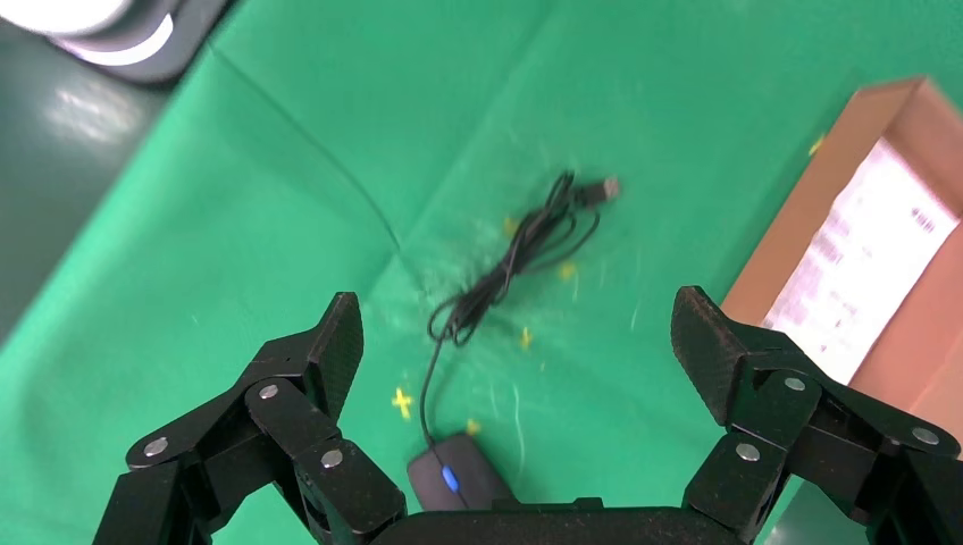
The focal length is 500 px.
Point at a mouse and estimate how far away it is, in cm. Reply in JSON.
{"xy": [455, 479], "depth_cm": 35.0}
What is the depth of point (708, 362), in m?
0.13
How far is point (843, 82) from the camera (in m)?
0.41
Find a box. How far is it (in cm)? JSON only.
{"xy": [897, 118], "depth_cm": 39.6}
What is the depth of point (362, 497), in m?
0.07
